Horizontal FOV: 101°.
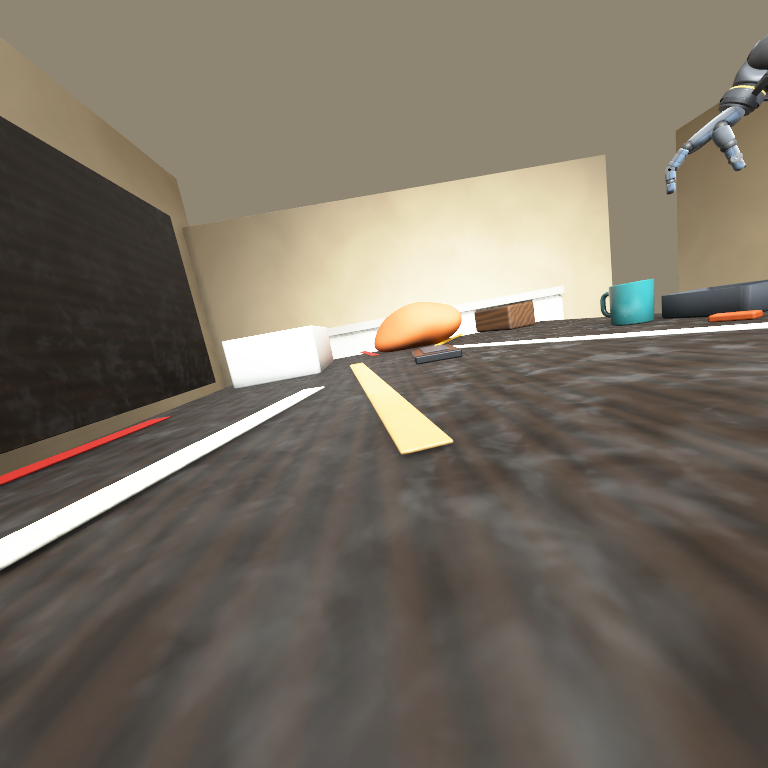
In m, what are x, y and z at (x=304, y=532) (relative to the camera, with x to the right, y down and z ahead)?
(-0.038, 0.071, 0.150)

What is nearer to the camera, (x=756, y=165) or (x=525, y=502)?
(x=525, y=502)

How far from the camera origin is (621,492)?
0.450 ft

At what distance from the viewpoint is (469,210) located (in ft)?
6.117

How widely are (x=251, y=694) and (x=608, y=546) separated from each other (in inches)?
4.68

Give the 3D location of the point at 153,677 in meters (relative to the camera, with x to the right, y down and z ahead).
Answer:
(-0.068, 0.086, 0.093)

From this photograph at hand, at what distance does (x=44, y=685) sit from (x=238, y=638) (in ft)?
0.193

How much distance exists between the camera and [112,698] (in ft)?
0.292

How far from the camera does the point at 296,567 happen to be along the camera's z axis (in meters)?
0.128

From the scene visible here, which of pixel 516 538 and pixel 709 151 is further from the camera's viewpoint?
pixel 709 151

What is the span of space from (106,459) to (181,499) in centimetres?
22.7

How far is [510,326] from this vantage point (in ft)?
3.809

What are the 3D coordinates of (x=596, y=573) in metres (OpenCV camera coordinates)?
(0.067, 0.060, 0.100)

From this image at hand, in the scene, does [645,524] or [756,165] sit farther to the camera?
[756,165]

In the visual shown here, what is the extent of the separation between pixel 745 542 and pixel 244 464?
279 millimetres

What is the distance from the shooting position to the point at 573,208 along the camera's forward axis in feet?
6.215

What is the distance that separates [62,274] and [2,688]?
76.9 cm

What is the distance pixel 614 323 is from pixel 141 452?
35.25 inches

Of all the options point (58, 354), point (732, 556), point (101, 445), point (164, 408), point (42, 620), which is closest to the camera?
point (732, 556)

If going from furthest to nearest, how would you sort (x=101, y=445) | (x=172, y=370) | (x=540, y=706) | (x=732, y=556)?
(x=172, y=370) > (x=101, y=445) > (x=732, y=556) > (x=540, y=706)

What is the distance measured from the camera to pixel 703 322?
54.5 centimetres

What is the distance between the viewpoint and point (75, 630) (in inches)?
4.57

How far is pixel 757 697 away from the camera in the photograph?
0.213 ft
